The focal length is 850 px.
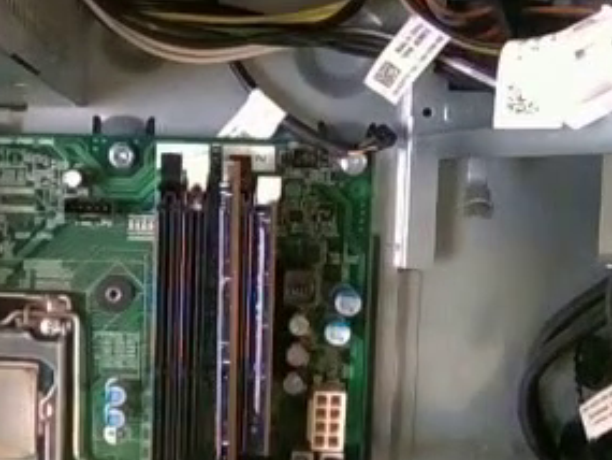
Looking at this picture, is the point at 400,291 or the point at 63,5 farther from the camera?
the point at 400,291

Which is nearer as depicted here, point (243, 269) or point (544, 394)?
point (243, 269)

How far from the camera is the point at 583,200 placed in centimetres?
30.2

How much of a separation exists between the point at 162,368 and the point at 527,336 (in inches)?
4.94

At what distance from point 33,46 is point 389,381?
17.3 cm

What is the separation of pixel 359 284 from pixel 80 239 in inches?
3.50

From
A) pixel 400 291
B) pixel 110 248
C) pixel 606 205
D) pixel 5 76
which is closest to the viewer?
pixel 5 76

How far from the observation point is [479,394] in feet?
0.990

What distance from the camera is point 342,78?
11.02 inches

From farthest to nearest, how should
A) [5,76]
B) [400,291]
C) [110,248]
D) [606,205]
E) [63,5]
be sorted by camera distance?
[400,291] > [110,248] > [606,205] > [63,5] > [5,76]

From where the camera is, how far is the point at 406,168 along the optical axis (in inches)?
10.99

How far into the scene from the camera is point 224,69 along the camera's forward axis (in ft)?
0.887

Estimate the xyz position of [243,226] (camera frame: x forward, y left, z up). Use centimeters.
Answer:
(26.3, 2.0, 0.1)

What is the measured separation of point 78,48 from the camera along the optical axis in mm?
244

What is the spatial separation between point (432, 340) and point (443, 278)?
0.021 meters

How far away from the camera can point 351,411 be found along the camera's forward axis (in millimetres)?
277

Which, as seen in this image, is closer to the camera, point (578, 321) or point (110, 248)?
point (110, 248)

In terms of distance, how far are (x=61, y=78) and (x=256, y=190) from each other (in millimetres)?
73

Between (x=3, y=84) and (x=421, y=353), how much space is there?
169 millimetres

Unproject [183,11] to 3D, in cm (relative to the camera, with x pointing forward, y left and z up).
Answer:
(25.4, 3.7, 6.6)

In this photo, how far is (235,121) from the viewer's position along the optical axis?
0.266 meters

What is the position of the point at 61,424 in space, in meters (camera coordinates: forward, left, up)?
(0.259, 0.077, -0.061)

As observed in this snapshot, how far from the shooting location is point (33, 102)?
24.9 centimetres
